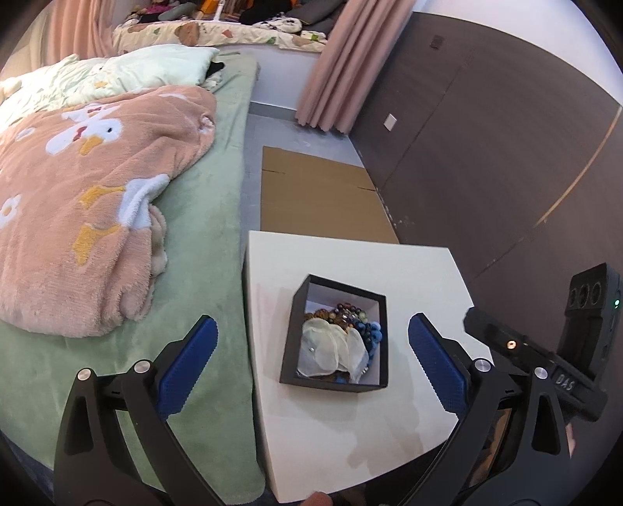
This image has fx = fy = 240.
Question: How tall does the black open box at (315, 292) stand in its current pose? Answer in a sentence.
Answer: Its top is 58 millimeters up.

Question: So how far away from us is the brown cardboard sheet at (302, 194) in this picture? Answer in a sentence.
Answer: It's 1147 millimeters away.

